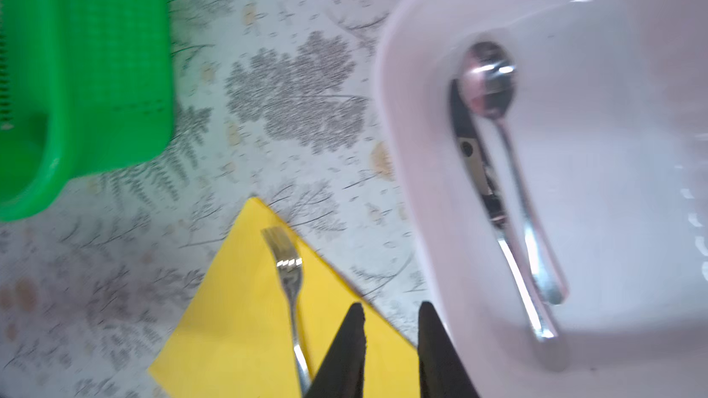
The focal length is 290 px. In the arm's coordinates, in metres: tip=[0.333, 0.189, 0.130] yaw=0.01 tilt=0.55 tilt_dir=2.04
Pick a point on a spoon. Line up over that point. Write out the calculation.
Spoon: at (487, 67)
Spot straight below the gripper: (415, 267)
Error right in the image: about 0.038 m
Error up in the image: about 0.102 m
Image right, in the arm's axes = (cos(yaw), sin(yaw)) = (cos(0.01), sin(0.01)) = (1.000, 0.010)
Image up, in the arm's axes = (-sin(yaw), cos(yaw)) = (-0.010, 1.000)
Move = error right * image right + error up * image up = 0.038 * (1.000, 0.010) + 0.102 * (-0.010, 1.000) = (0.037, 0.102) m
New position = tip + move = (0.333, 0.189) + (0.037, 0.102) = (0.370, 0.291) m
Length of the move = sqrt(0.037^2 + 0.102^2) = 0.109 m
Already lined up (within 0.02 m)? 0.109 >= 0.02, so no
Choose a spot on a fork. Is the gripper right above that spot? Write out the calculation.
Fork: at (289, 262)
Spot straight below the gripper: (415, 267)
Error right in the image: about -0.117 m
Error up in the image: about -0.027 m
Image right, in the arm's axes = (cos(yaw), sin(yaw)) = (cos(0.01), sin(0.01)) = (1.000, 0.010)
Image up, in the arm's axes = (-sin(yaw), cos(yaw)) = (-0.010, 1.000)
Move = error right * image right + error up * image up = -0.117 * (1.000, 0.010) + (-0.027) * (-0.010, 1.000) = (-0.117, -0.028) m
New position = tip + move = (0.333, 0.189) + (-0.117, -0.028) = (0.216, 0.161) m
Length of the move = sqrt((-0.117)^2 + (-0.028)^2) = 0.120 m
Lined up (within 0.02 m)? 0.120 >= 0.02, so no
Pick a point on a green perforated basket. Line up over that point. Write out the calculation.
Green perforated basket: at (80, 73)
Spot straight below the gripper: (415, 267)
Error right in the image: about -0.212 m
Error up in the image: about 0.104 m
Image right, in the arm's axes = (cos(yaw), sin(yaw)) = (cos(0.01), sin(0.01)) = (1.000, 0.010)
Image up, in the arm's axes = (-sin(yaw), cos(yaw)) = (-0.010, 1.000)
Move = error right * image right + error up * image up = -0.212 * (1.000, 0.010) + 0.104 * (-0.010, 1.000) = (-0.213, 0.102) m
New position = tip + move = (0.333, 0.189) + (-0.213, 0.102) = (0.120, 0.291) m
Length of the move = sqrt((-0.213)^2 + 0.102^2) = 0.236 m
Already lined up (within 0.02 m)? 0.236 >= 0.02, so no
